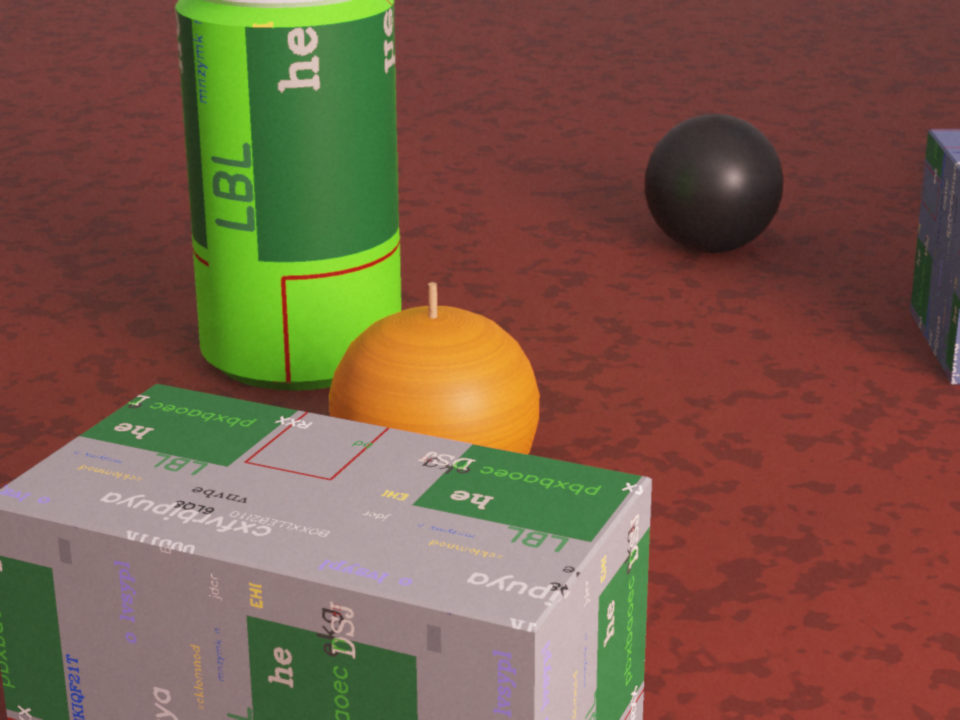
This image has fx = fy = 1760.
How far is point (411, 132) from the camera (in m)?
0.898
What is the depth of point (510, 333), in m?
0.653
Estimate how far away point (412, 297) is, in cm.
68.7
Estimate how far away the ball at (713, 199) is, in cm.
70.1
